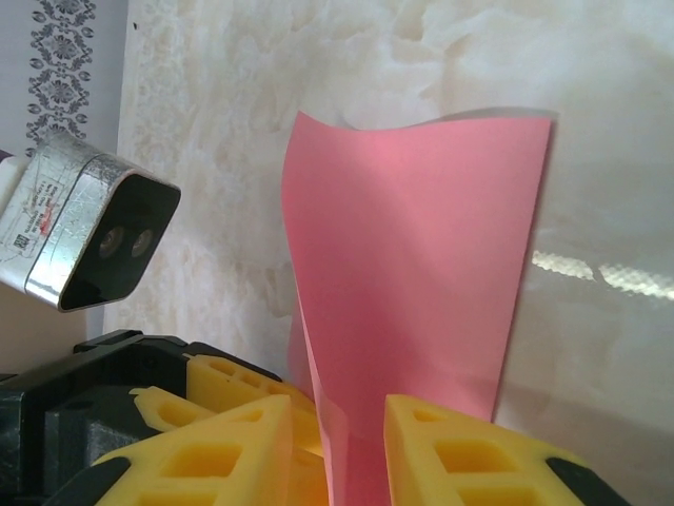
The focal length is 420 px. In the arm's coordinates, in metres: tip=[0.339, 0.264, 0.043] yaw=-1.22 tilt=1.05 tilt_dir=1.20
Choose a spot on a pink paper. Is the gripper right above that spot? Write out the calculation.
Pink paper: at (408, 220)
Spot straight below the gripper: (431, 398)
Gap right in the picture ≈ -0.004 m
Gap up in the picture ≈ 0.050 m
Picture right, in the arm's axes = (cos(yaw), sin(yaw)) = (cos(-1.22), sin(-1.22)) = (0.344, -0.939)
Picture up, in the arm's axes = (-sin(yaw), cos(yaw)) = (0.939, 0.344)
Move = gap right * picture right + gap up * picture up = -0.004 * (0.344, -0.939) + 0.050 * (0.939, 0.344) = (0.046, 0.021) m
New position = tip + move = (0.339, 0.264) + (0.046, 0.021) = (0.385, 0.285) m
Length of the move = sqrt(0.046^2 + 0.021^2) = 0.051 m
Lined up (within 0.02 m)? 0.051 >= 0.02, so no
